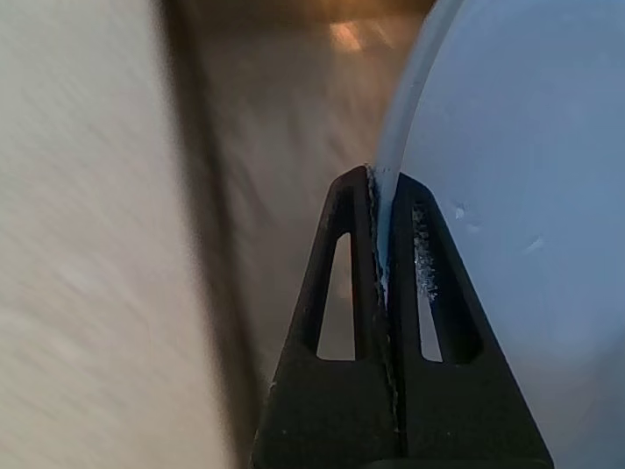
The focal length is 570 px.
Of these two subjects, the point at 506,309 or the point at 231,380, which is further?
the point at 231,380

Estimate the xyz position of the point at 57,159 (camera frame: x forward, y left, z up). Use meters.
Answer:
(0.298, 0.134, 0.040)

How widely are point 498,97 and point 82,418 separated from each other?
242 mm

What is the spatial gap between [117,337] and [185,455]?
6.7 centimetres

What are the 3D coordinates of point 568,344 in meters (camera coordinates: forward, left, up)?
(0.191, -0.087, -0.037)

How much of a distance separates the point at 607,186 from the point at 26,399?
0.891ft

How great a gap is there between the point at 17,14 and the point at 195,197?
142 millimetres

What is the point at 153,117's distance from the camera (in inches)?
12.03

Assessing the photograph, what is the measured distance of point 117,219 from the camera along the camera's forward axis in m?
0.297

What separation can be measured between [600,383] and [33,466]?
25.2cm

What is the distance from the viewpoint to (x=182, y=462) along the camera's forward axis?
0.282 meters

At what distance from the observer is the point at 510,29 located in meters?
0.148

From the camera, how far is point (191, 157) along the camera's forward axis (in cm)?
31.0

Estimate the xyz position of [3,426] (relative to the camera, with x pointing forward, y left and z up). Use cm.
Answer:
(27.6, 14.8, -9.2)

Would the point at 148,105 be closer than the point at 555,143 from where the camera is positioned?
No

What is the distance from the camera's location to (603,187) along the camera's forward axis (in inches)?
7.20

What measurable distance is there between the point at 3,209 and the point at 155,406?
5.03 inches

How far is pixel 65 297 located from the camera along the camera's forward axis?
0.288 m

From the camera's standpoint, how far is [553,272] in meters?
0.183

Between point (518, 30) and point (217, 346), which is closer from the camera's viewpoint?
point (518, 30)

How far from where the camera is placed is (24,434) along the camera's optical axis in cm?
27.6
